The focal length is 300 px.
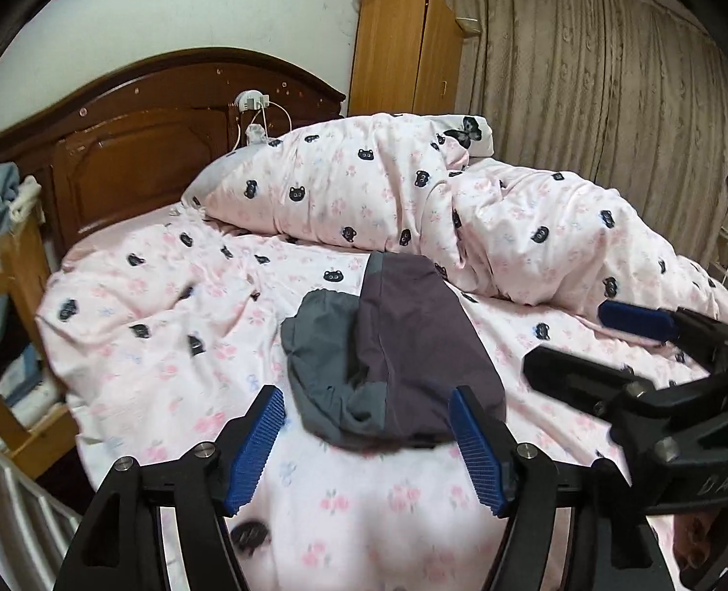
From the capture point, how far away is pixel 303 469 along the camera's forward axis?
19.7cm

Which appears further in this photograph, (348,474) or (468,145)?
(468,145)

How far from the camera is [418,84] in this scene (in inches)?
49.17

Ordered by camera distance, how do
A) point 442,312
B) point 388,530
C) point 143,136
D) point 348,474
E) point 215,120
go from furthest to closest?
1. point 215,120
2. point 143,136
3. point 442,312
4. point 348,474
5. point 388,530

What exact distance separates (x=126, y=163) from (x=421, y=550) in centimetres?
112.5

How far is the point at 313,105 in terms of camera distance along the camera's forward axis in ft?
4.18

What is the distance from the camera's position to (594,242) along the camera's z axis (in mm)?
345

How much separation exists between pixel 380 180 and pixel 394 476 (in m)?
0.46

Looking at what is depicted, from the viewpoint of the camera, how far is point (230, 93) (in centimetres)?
88.8

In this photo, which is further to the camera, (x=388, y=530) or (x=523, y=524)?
(x=388, y=530)

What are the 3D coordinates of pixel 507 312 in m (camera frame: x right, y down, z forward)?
(0.230, 0.025, 0.439)

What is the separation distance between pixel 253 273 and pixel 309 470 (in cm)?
32.1

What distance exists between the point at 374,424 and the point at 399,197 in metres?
0.40

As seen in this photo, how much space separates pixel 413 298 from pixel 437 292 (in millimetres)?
40

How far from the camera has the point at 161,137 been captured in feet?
2.40

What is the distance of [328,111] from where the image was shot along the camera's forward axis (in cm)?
137.4

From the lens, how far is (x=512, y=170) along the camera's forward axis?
565 millimetres

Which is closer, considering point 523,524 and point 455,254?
point 523,524

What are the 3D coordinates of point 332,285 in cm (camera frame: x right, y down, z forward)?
(-4.7, -1.5, 44.7)

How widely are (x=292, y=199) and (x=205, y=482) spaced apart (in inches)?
20.45

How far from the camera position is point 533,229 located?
0.40 meters

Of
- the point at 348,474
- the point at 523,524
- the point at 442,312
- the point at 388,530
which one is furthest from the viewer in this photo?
the point at 442,312

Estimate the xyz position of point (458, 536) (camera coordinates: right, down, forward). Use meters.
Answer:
(0.070, 0.174, 0.156)
